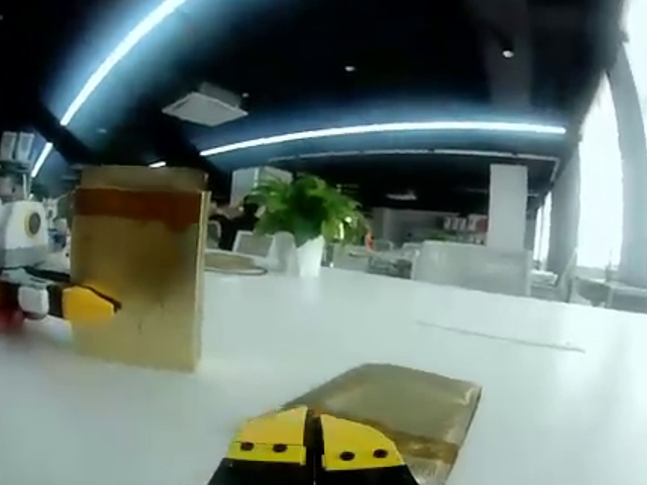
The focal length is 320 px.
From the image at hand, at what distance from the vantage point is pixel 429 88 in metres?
3.364

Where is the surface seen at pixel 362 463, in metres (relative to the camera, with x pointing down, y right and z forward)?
(0.060, 0.011, 0.073)

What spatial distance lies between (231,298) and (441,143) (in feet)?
17.306

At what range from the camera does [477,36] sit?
225.4 cm

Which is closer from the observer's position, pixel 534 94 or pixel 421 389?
pixel 421 389

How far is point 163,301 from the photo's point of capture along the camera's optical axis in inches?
9.32

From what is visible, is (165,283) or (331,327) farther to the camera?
(331,327)

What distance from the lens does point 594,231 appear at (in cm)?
267.3

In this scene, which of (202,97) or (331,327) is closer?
(331,327)

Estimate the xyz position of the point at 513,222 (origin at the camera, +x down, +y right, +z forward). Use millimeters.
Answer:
(-383, 3224, 4780)

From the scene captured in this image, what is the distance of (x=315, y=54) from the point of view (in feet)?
9.759

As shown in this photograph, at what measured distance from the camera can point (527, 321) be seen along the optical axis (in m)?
0.552

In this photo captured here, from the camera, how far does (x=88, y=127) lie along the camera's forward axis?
4.295 m

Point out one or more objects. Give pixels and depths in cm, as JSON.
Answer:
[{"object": "mask packet", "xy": [403, 404], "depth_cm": 20.7}, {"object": "mask box", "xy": [142, 288], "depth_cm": 23.2}]

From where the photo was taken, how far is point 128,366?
8.87 inches

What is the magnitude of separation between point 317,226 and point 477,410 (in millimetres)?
759

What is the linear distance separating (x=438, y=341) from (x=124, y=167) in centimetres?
41.7
